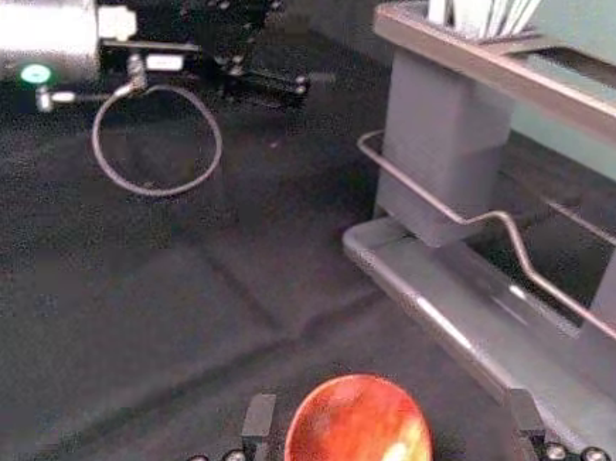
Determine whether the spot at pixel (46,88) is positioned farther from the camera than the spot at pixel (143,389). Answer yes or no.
Yes.

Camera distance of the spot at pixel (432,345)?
Approx. 31.5 cm.

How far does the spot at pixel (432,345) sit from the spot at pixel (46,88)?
Approx. 28.9 cm.

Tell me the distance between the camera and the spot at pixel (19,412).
Approx. 27.7 cm.

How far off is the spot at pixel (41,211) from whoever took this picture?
Approx. 40.0 cm.

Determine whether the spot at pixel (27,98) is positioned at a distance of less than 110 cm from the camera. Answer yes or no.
Yes.

